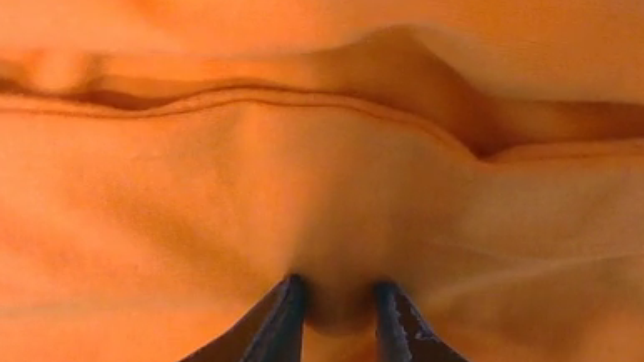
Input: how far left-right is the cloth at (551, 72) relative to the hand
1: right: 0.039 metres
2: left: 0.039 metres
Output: 1
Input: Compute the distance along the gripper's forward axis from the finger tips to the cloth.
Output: 0.014 metres
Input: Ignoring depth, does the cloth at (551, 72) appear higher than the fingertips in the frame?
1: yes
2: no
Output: 1
